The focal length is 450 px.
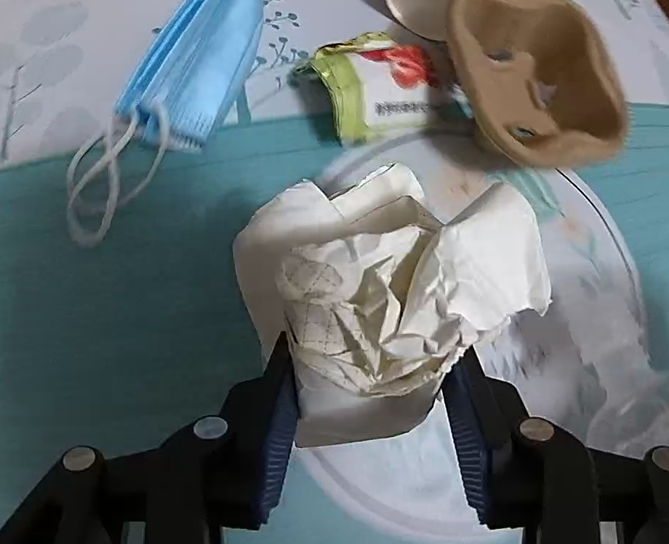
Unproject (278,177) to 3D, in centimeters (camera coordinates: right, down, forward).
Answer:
(-2.5, -4.1, 19.3)

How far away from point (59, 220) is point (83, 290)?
0.034 meters

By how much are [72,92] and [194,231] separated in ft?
0.336

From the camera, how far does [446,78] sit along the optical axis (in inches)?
8.34

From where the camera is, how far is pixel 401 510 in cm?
16.9

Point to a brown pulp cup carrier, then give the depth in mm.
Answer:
[536, 83], 219 mm

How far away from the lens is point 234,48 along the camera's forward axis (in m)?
0.178

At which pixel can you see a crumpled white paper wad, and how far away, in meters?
(390, 279), 0.090 meters

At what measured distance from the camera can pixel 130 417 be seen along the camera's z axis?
0.161 m

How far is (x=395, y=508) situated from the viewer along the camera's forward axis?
0.169 m

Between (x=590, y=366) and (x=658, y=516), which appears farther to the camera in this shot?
(x=590, y=366)

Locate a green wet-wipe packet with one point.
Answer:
[383,90]

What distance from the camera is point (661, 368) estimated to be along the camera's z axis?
204 millimetres

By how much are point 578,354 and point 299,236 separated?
0.553ft

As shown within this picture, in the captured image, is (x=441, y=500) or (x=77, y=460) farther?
(x=441, y=500)

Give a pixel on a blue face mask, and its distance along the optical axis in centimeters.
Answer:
(198, 46), 16.0 centimeters

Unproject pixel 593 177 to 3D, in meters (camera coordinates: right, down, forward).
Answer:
(0.149, -0.052, 0.223)

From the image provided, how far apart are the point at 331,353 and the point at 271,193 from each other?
0.114 m

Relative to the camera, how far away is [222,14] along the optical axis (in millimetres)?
163

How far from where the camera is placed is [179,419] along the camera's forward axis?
165 millimetres

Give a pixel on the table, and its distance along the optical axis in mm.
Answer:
[5, 286], 161 mm

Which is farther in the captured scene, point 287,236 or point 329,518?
point 329,518
